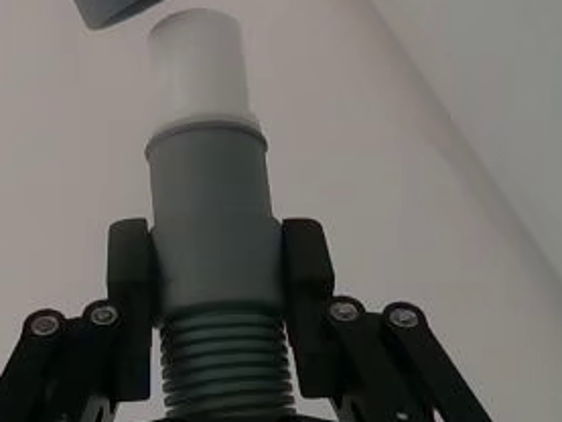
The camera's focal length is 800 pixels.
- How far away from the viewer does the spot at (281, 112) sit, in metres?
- Approx. 0.456 m
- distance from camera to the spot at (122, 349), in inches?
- Approx. 5.8 in
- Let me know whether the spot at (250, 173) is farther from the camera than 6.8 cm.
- Yes
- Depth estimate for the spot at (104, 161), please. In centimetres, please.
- Approx. 46.1 cm
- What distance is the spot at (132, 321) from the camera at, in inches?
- Approx. 5.9 in
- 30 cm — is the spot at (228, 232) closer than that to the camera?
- Yes
